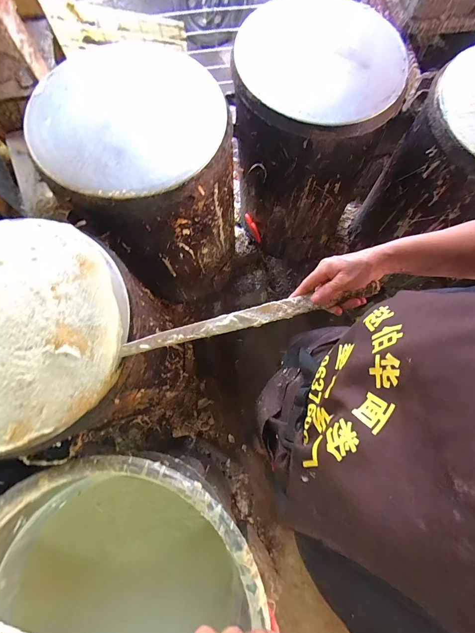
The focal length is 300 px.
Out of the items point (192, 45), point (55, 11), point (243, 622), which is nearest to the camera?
point (243, 622)

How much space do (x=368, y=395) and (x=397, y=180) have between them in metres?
0.732

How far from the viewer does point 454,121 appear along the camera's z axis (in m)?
0.586

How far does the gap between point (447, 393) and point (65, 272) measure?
552 millimetres

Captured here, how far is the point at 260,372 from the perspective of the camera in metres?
1.369

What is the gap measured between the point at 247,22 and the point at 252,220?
50.7 cm

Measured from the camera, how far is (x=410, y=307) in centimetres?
28.9

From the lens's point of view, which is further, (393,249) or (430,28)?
(430,28)

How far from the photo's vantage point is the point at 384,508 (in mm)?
209

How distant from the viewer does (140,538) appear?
67.5 centimetres

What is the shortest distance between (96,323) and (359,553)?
45.3 cm

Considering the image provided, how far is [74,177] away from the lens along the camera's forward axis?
55.0 centimetres

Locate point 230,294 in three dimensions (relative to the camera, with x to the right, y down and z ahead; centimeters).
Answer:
(-2.4, -9.4, 126.2)

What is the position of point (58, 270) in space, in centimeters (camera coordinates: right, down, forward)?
(-29.4, -7.7, 51.5)

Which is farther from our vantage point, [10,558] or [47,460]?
[10,558]

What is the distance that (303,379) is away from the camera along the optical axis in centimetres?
41.9

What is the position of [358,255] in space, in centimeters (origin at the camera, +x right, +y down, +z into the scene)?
(17.0, -8.6, 40.2)

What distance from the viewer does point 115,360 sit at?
474mm

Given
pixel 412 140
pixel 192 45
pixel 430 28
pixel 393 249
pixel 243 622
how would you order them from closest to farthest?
pixel 393 249
pixel 243 622
pixel 412 140
pixel 430 28
pixel 192 45

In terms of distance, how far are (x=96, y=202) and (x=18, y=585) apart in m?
0.771

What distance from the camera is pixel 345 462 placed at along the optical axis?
0.251m

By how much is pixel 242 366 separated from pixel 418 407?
1.156m

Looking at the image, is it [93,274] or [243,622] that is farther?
[243,622]
